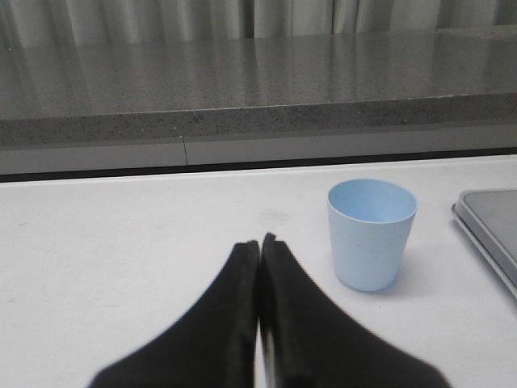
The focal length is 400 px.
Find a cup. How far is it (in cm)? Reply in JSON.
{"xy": [371, 234], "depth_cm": 32.5}
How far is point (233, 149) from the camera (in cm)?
57.5
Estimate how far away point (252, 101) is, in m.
0.561
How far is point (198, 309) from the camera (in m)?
0.082
